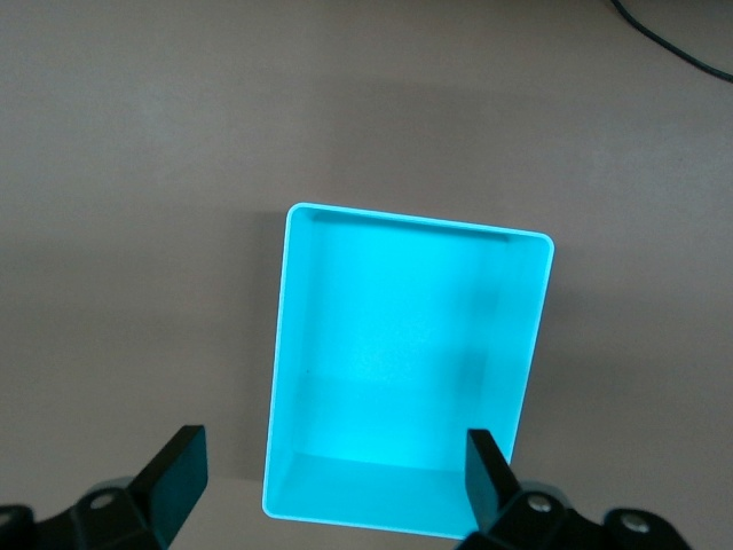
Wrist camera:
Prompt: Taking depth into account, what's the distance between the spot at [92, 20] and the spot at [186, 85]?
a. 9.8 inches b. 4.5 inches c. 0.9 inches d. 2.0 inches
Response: b. 4.5 inches

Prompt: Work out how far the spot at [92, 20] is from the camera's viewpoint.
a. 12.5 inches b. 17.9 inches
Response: b. 17.9 inches

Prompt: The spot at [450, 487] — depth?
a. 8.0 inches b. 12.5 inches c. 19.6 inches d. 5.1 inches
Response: c. 19.6 inches

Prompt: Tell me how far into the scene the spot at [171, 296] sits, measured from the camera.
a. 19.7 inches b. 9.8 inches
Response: a. 19.7 inches

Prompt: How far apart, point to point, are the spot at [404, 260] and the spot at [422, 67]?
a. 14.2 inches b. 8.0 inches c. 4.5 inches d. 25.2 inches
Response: b. 8.0 inches

